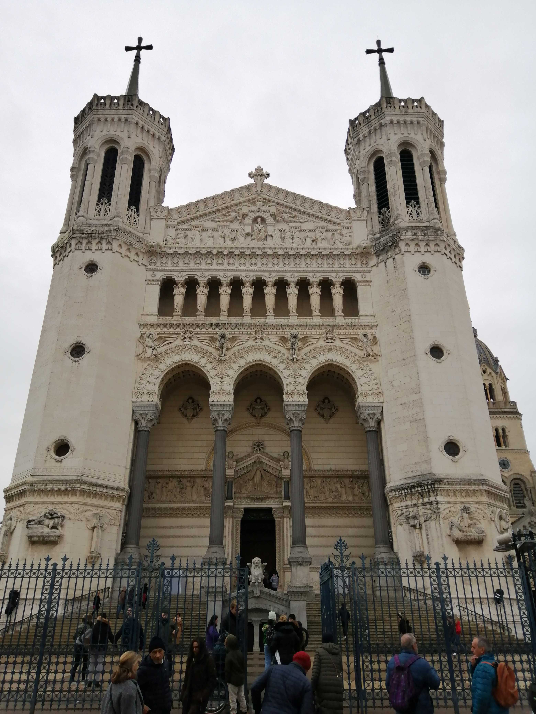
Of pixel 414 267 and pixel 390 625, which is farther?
pixel 414 267

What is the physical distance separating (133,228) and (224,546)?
47.1 feet

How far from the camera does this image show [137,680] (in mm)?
6566

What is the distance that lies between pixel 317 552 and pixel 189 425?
7.65 metres

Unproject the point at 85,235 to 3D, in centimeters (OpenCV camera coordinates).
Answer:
(-791, -528, 2450)

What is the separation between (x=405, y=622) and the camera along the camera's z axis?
35.8 feet

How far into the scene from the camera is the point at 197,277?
25.1 metres

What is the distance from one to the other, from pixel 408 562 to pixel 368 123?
20786 mm

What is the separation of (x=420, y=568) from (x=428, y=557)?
434 millimetres

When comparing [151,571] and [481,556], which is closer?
[151,571]

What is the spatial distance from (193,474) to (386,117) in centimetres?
1928

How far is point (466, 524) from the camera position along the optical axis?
19172mm

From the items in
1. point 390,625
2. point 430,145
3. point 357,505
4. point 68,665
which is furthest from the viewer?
point 430,145

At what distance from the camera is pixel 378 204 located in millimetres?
27062

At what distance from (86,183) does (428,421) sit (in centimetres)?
1845

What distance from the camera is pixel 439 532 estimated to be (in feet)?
62.7

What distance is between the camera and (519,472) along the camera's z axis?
55.1 m

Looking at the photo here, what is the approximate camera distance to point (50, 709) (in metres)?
10.5

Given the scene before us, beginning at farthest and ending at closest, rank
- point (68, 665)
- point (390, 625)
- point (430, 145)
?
point (430, 145), point (68, 665), point (390, 625)

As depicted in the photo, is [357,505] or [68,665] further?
[357,505]

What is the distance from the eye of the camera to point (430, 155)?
1073 inches

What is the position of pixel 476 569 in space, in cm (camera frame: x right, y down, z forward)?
(441, 451, 1195)

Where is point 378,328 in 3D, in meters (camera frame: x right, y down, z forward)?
(4.71, -1.21, 24.05)
